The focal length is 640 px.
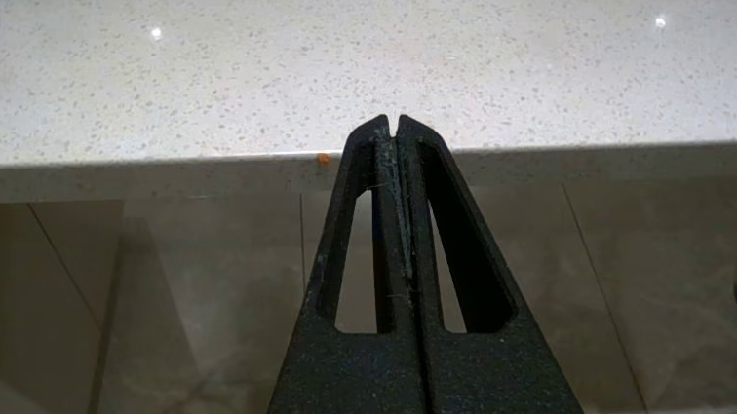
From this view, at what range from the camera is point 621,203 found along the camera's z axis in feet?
4.942

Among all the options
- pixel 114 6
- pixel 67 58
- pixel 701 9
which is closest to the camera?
pixel 67 58

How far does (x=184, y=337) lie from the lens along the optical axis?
48.27 inches

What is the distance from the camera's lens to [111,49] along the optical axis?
436 millimetres

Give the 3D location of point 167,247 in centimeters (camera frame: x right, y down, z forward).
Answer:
(-43.0, 8.6, 134.4)

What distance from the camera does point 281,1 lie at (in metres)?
0.480

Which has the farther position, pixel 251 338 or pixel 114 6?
pixel 251 338

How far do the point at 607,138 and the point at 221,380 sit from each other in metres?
0.945

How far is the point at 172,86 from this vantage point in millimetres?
418

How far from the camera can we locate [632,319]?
132.6cm

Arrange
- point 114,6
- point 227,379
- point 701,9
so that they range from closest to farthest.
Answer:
point 114,6 < point 701,9 < point 227,379

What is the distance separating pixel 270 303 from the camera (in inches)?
50.45

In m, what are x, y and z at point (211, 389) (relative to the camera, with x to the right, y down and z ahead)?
(-0.289, 0.331, 1.169)

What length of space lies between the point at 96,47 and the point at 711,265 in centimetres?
136.9

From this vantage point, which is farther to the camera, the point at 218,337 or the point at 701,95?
the point at 218,337

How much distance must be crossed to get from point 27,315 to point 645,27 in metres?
0.765

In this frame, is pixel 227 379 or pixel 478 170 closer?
pixel 478 170

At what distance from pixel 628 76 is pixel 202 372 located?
0.967 meters

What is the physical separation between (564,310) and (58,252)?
0.959 meters

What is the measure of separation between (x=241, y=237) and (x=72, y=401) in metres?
0.507

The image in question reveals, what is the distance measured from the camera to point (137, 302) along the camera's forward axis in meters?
1.263

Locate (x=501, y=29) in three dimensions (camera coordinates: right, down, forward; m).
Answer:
(0.099, -0.134, 0.478)

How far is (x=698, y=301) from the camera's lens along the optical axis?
135.9 cm
